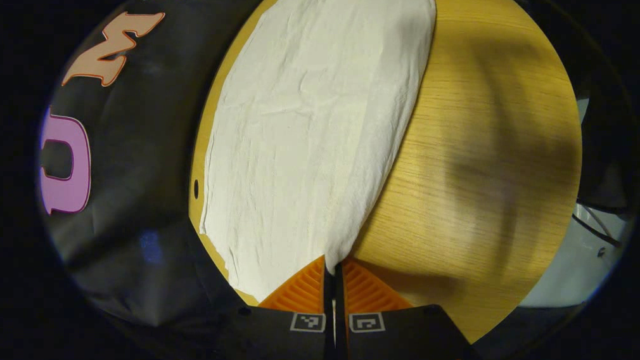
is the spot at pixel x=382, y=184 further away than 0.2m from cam No
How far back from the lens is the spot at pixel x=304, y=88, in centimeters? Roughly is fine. Maybe 17cm.
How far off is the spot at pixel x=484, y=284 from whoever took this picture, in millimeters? Estimated at 67mm.
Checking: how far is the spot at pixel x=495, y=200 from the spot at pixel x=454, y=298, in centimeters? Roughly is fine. About 7cm.
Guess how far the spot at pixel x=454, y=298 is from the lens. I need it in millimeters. 78mm.
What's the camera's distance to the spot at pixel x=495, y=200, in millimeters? It's about 70mm away.
